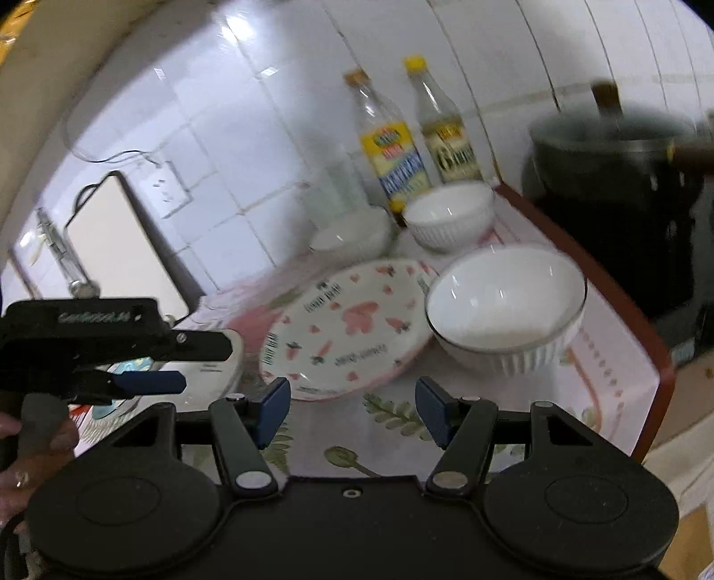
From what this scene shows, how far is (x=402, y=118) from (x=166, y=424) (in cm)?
48.7

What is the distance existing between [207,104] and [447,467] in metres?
0.609

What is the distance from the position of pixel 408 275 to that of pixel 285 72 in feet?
1.261

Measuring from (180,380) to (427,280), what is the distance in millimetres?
247

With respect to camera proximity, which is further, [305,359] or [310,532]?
[305,359]

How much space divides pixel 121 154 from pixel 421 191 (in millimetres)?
582

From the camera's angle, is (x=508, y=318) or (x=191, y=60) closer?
(x=508, y=318)

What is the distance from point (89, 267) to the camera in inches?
24.46

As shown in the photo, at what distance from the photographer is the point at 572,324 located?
0.547ft

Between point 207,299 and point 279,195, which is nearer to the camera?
point 279,195

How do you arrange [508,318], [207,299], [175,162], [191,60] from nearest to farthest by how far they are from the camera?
[508,318] → [191,60] → [175,162] → [207,299]

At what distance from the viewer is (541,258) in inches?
9.09

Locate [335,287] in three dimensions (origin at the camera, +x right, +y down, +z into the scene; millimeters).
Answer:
(-19, -26, 401)

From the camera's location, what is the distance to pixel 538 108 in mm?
417

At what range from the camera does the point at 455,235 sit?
355 mm

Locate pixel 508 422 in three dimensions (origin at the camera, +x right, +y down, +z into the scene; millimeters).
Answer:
(44, 32, 82)

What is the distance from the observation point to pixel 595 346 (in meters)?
0.201

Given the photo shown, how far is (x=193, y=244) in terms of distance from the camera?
61.6cm

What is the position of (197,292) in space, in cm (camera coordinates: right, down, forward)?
(-34.0, -3.9, 67.9)

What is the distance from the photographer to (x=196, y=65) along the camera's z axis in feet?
1.337

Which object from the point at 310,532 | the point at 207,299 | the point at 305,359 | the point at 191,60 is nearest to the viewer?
the point at 310,532

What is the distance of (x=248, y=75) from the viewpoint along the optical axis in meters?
0.425

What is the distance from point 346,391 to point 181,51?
60.2 centimetres
